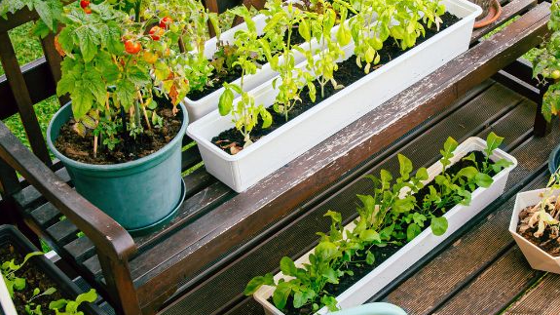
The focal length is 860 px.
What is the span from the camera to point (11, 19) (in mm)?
2115

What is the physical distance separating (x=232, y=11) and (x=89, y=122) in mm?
477

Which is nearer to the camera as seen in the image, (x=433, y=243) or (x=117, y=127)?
(x=117, y=127)

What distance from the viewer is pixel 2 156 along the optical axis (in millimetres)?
2167

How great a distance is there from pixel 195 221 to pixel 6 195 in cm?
60

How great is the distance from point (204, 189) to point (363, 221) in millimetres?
470

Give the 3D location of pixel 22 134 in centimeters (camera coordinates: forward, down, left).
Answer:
(363, -9, 105)

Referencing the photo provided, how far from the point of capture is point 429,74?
2.54 metres

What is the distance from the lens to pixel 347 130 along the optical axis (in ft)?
7.81

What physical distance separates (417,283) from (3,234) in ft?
3.86

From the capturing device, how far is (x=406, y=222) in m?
2.59

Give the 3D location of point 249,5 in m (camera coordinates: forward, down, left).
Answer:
(2.66, -0.46, 0.09)

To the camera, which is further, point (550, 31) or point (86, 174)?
point (550, 31)

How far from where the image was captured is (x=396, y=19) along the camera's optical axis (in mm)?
2424

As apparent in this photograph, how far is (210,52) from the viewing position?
7.91 feet

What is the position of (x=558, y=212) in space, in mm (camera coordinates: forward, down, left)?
(2551, 165, -846)

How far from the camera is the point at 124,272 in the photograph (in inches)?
75.6

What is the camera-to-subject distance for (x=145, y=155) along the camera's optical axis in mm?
2028

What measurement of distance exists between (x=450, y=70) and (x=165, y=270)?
106 centimetres

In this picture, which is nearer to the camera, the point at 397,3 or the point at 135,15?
the point at 135,15

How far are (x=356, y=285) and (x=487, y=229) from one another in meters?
0.58
